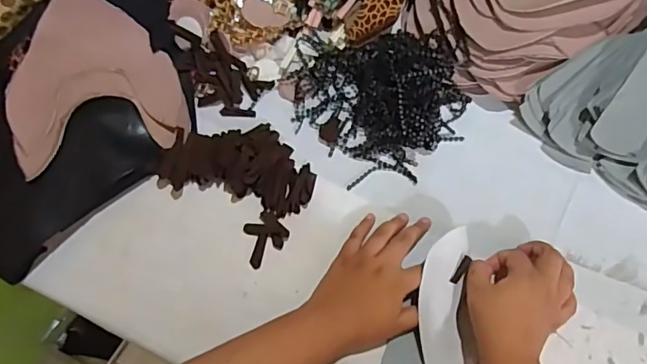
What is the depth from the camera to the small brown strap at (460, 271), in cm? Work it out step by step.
Opposite edges: (469, 256), (453, 284)
Physical size across the line of sight ≈ 3.0 cm
Apparent size = sqrt((469 - 453)^2 + (284 - 256)^2) = 32 px
Focal length ≈ 510 px
Depth = focal length * physical size / apparent size = 510 * 3.0 / 32 = 47.8 cm
